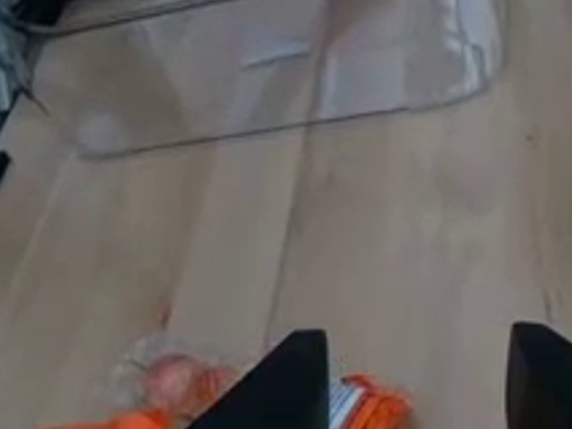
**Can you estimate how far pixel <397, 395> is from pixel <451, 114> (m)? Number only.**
0.149

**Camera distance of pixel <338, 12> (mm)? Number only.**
365

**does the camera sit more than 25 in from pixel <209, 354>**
no

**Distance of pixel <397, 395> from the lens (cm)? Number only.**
28.9

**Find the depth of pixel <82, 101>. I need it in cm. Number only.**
44.1

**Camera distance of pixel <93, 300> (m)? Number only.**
0.391

